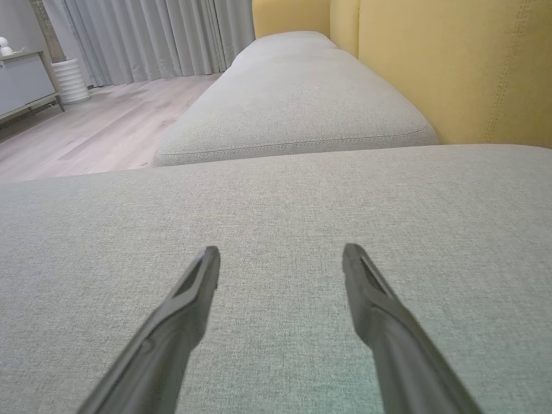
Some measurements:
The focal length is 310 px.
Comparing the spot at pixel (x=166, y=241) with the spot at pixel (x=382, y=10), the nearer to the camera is the spot at pixel (x=166, y=241).
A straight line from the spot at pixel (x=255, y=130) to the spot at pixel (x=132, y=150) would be 129 cm long.
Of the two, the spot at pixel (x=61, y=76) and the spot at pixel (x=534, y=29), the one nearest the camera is the spot at pixel (x=534, y=29).
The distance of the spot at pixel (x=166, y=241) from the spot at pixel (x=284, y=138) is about 36 cm.
